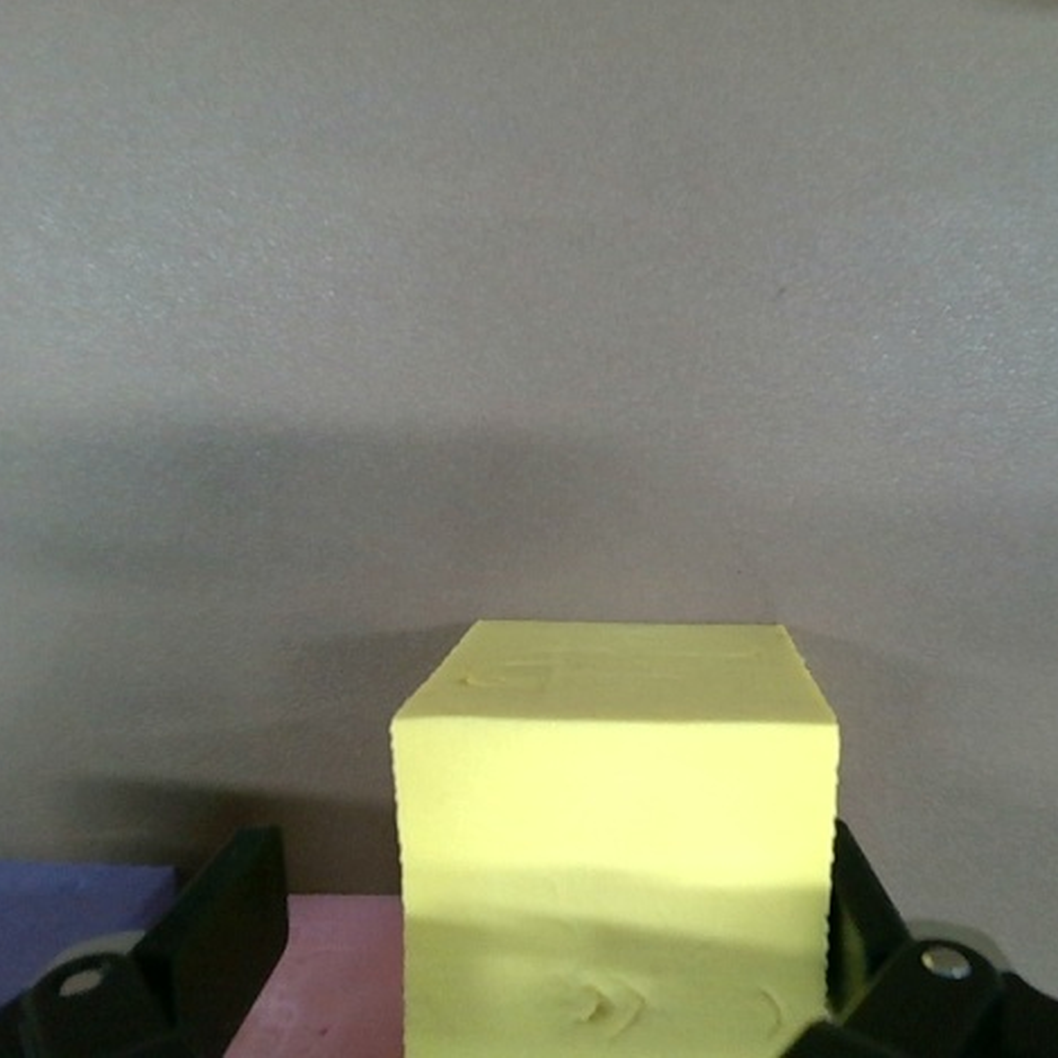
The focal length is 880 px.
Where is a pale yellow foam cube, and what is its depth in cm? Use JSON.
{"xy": [619, 813], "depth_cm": 11.8}
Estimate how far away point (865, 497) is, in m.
0.171
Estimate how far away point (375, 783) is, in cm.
18.3
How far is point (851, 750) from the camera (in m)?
0.177
